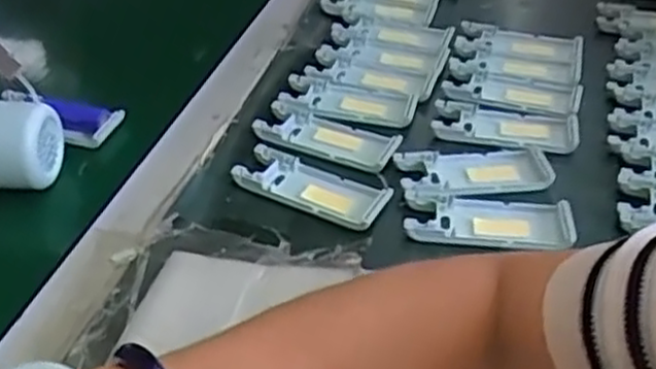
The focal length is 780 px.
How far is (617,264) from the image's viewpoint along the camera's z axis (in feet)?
1.022

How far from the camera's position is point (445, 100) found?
60.3 cm

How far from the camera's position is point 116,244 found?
18.59 inches

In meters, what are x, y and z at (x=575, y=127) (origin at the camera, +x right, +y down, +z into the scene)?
(0.180, -0.042, 0.574)

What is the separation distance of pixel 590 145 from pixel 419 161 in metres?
0.125

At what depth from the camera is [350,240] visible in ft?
1.618

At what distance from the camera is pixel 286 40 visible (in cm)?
69.1

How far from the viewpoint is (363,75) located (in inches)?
25.39

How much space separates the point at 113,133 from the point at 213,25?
22.30 inches

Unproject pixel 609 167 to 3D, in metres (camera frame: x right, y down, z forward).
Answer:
(0.195, -0.012, 0.545)

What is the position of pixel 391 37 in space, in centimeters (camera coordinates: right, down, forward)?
(5.6, -13.0, 69.1)

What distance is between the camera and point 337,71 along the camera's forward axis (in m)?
0.644

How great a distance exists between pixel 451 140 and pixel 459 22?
0.178 metres

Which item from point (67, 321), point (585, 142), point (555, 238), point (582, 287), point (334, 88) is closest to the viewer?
point (582, 287)

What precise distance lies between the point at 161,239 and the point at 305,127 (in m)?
0.157

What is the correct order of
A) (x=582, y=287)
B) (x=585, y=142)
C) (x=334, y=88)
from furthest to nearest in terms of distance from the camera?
(x=334, y=88) → (x=585, y=142) → (x=582, y=287)

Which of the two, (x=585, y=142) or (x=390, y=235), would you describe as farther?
(x=585, y=142)

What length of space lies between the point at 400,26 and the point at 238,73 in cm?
16.4

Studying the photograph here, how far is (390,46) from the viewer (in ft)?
2.233

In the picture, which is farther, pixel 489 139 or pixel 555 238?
pixel 489 139

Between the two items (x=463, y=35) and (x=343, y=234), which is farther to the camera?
(x=463, y=35)

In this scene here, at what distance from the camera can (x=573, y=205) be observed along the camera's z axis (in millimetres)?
507

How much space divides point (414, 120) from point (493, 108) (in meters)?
0.065
